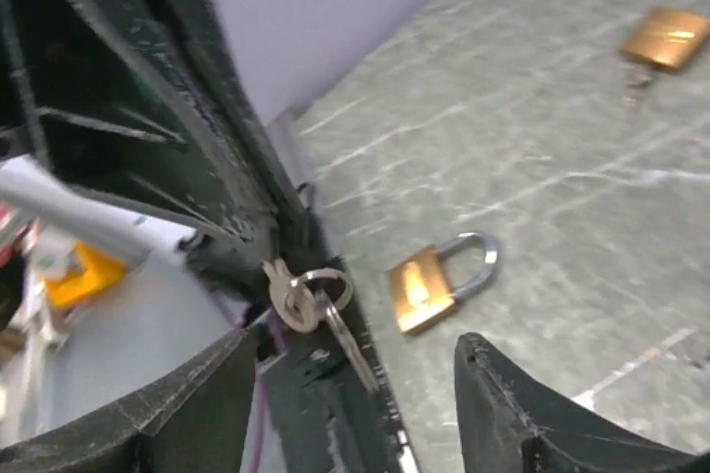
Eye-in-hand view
Give an estimate of the overall length of the brass padlock at (x=427, y=297). Use cm. Answer in JSON.
Answer:
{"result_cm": 10.2}
Please report the distance between the lens and the brass padlock at (x=427, y=297). Use cm. Answer in JSON.
Answer:
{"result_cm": 50.5}
